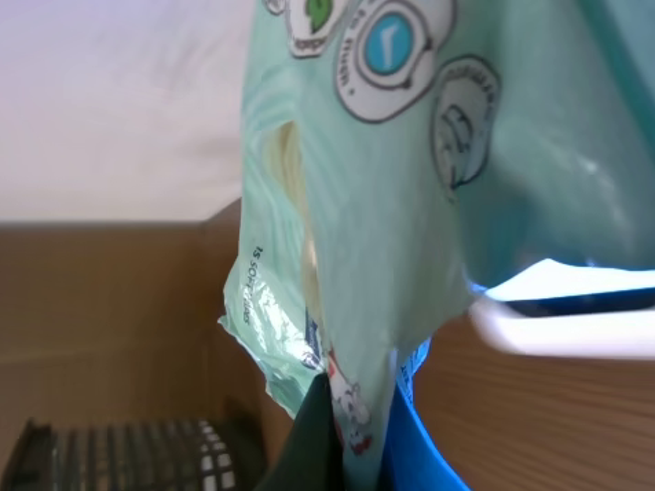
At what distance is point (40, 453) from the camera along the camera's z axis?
0.57 m

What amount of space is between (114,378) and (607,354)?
80.7cm

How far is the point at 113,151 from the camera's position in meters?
0.43

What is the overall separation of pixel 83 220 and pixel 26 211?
0.423 feet

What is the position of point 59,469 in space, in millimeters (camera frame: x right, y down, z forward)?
(-319, 268, 542)

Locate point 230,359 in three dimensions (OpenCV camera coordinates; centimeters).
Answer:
(-15.5, 18.4, 72.5)

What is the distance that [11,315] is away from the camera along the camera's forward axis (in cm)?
73.4

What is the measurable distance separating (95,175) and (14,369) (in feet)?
1.42

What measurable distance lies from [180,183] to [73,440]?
36.6cm

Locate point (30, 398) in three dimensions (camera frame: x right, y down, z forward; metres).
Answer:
(-0.477, 0.246, 0.733)

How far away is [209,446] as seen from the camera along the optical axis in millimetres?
595

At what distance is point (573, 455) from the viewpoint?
197mm

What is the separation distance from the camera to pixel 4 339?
727mm

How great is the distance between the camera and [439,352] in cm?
27.7

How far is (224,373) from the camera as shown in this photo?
2.482 ft

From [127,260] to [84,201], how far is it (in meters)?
0.21

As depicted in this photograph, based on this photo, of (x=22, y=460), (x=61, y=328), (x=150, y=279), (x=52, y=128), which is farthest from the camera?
(x=150, y=279)

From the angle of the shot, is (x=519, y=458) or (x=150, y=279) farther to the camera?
(x=150, y=279)

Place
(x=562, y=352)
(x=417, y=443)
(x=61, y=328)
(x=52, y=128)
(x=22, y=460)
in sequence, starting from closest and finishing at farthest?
(x=417, y=443), (x=562, y=352), (x=52, y=128), (x=22, y=460), (x=61, y=328)

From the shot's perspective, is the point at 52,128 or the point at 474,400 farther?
the point at 52,128

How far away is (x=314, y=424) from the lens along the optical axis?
2.74 inches

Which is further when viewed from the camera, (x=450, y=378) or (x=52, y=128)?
(x=52, y=128)

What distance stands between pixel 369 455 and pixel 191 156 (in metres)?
0.44
